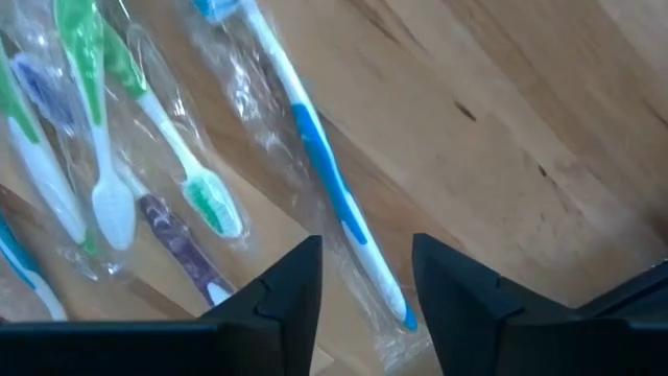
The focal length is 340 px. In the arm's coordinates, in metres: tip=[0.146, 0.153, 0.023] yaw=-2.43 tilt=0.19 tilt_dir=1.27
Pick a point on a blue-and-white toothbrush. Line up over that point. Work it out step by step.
Blue-and-white toothbrush: pixel (339, 195)
Spot straight below the gripper: (380, 195)
Offset right in the image ≈ -0.017 m
Offset up in the image ≈ 0.000 m
Image right, in the arm's axes = (cos(yaw), sin(yaw)) = (cos(-2.43), sin(-2.43)) = (-0.757, -0.653)
Image up, in the arm's axes = (-sin(yaw), cos(yaw)) = (0.653, -0.757)
Move = offset right * image right + offset up * image up = -0.017 * (-0.757, -0.653) + 0.000 * (0.653, -0.757) = (0.013, 0.011) m
Target = tip + move = (0.146, 0.153) + (0.013, 0.011) = (0.159, 0.164) m
Length of the move = sqrt(0.013^2 + 0.011^2) = 0.017 m
Lined up before moving (within 0.02 m)? 0.017 < 0.02, so yes
